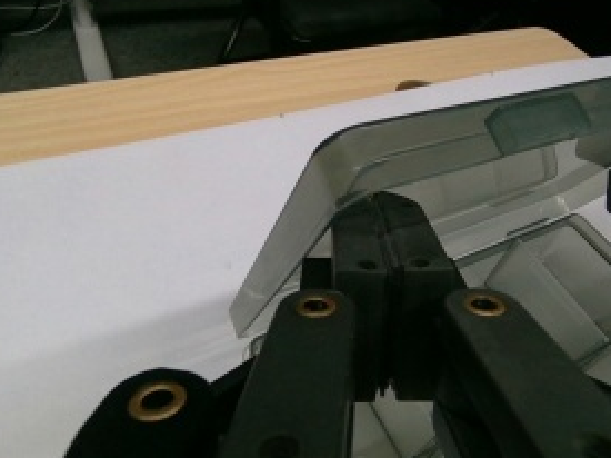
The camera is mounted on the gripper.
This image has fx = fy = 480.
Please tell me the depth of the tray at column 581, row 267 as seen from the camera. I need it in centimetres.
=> Its depth is about 24.1 centimeters.
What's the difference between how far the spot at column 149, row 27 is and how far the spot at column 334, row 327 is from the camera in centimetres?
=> Around 144.5 centimeters deeper.
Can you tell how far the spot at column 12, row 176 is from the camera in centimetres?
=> Approximately 27.8 centimeters.
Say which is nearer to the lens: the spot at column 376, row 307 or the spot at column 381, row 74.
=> The spot at column 376, row 307 is closer to the camera.
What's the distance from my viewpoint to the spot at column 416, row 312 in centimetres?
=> Looks like 8.0 centimeters.
